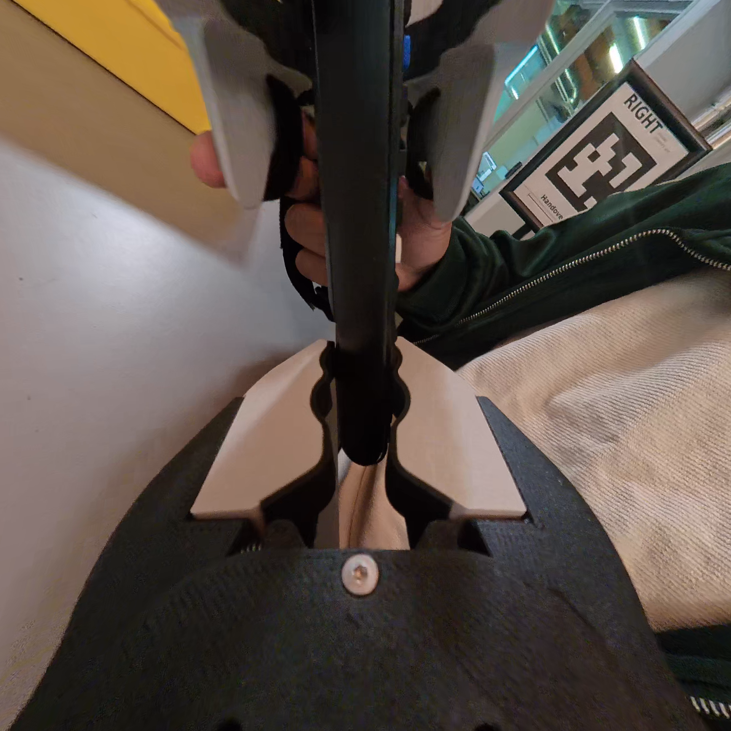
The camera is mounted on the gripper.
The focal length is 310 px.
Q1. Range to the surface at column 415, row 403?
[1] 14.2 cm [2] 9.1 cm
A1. [2] 9.1 cm

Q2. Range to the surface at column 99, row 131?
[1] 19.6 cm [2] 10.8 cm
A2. [1] 19.6 cm

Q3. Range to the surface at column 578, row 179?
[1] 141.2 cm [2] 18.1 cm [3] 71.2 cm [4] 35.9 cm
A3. [3] 71.2 cm

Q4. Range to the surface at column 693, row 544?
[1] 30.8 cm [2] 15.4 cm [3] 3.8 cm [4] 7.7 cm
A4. [2] 15.4 cm

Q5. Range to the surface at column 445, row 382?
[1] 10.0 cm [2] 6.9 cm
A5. [1] 10.0 cm

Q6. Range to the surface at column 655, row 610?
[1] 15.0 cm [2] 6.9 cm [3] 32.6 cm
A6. [1] 15.0 cm

